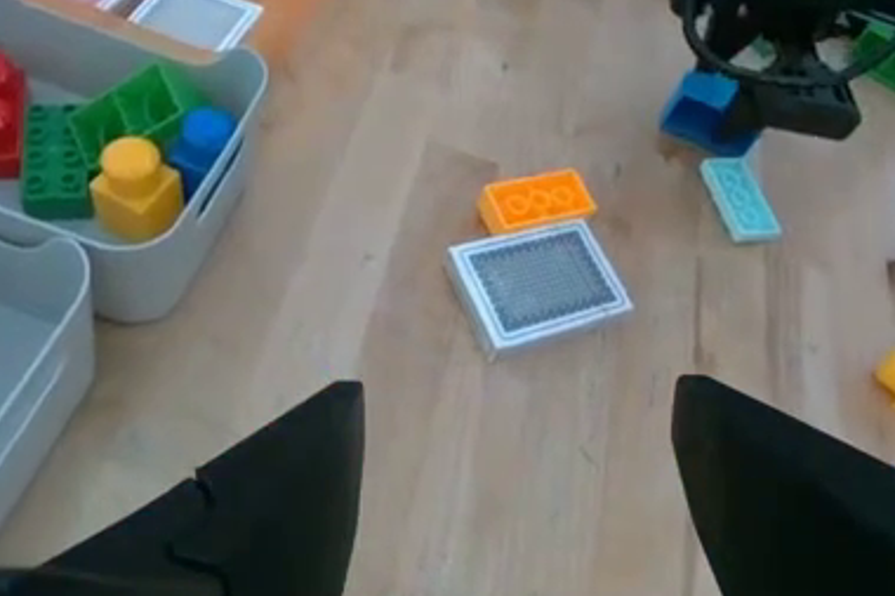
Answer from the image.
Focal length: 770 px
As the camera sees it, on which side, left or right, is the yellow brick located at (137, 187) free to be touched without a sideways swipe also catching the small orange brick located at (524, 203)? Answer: Left
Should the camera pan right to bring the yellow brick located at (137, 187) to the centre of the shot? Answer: No
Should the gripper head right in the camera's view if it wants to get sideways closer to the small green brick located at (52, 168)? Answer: No
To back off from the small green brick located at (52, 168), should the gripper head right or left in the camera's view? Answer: Right
